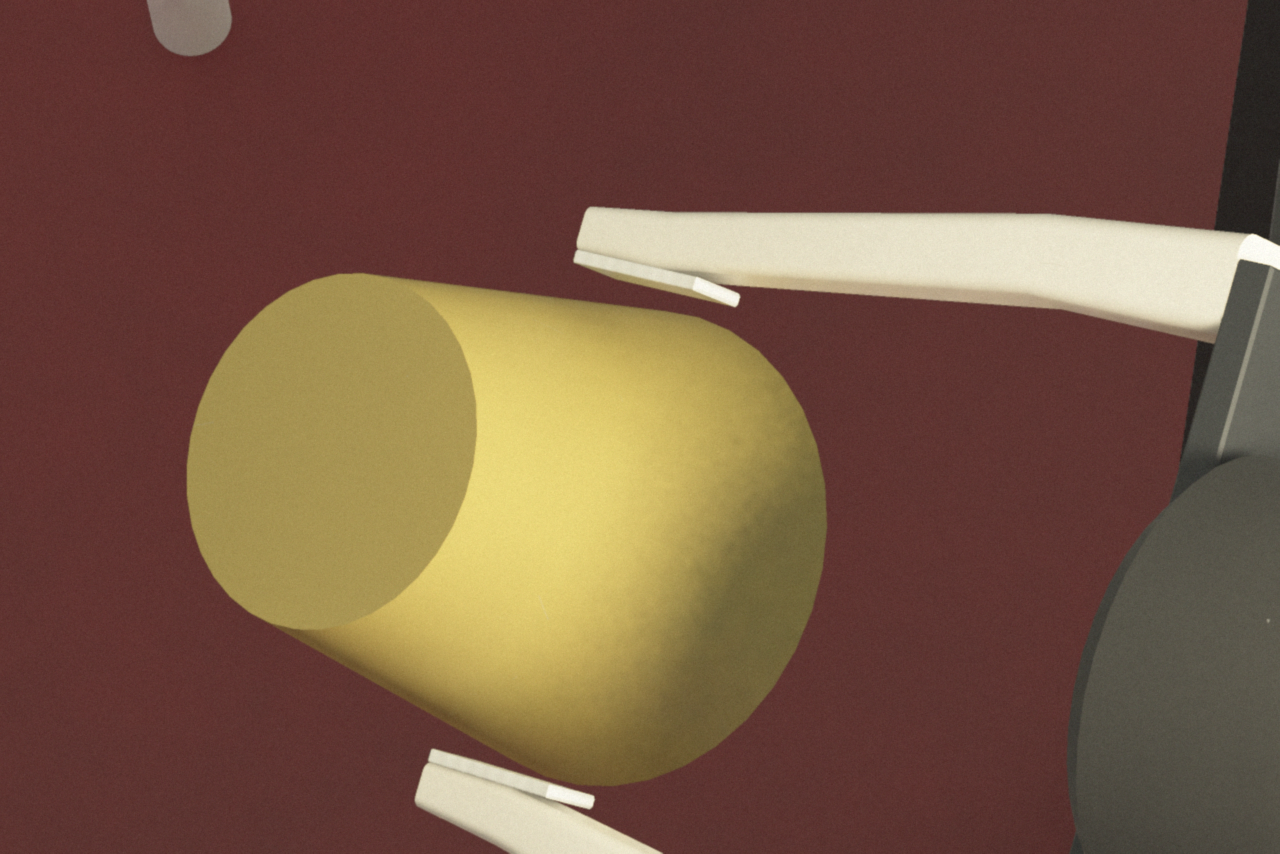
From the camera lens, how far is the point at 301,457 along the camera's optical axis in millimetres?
826

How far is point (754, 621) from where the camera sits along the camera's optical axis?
0.85 metres

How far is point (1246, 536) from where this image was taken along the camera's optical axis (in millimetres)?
746

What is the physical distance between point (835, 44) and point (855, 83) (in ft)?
0.06

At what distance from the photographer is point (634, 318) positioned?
0.86 meters

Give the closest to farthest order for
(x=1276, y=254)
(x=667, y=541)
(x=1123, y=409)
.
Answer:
(x=1276, y=254)
(x=667, y=541)
(x=1123, y=409)

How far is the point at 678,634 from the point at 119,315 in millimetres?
1104

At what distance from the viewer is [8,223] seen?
194.7 cm

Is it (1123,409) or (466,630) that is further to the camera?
(1123,409)

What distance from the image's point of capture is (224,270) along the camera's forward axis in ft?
6.36

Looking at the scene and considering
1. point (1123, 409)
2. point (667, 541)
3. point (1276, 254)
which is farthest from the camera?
point (1123, 409)

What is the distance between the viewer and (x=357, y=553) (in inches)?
32.13

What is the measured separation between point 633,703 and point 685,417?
1.76 inches

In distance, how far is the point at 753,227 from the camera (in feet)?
2.71

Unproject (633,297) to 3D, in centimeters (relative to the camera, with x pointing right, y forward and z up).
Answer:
(-0.2, 192.9, 4.5)

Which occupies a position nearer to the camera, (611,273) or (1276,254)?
(1276,254)

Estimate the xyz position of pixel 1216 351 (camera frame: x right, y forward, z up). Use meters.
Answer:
(0.080, 0.776, 0.011)

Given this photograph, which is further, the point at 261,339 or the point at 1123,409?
the point at 1123,409

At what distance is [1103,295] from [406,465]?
0.347ft

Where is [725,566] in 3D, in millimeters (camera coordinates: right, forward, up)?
(13, 847, -21)

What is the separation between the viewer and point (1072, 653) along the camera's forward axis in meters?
1.87

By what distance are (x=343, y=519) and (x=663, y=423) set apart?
0.177ft

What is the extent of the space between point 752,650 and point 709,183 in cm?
109.6
